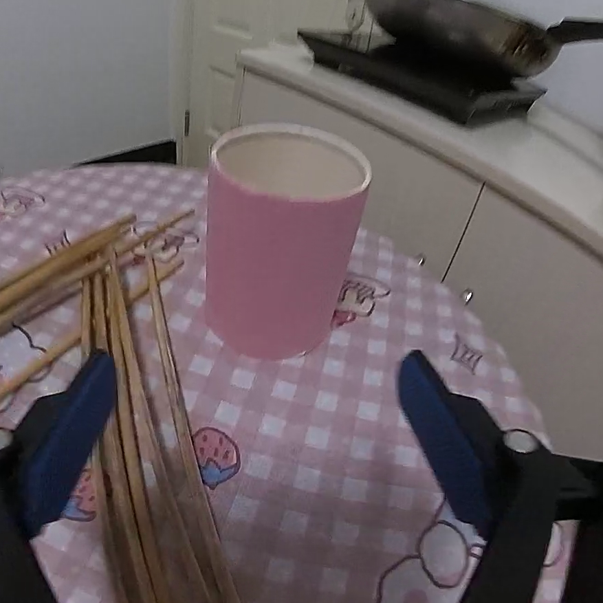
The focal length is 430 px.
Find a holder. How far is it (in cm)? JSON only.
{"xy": [282, 249], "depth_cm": 19.2}
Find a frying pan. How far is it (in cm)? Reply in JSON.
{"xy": [457, 16], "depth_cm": 41.7}
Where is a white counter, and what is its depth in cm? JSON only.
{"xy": [498, 153], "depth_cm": 37.8}
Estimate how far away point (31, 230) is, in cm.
31.2
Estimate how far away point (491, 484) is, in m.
0.061
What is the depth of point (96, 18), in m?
1.332
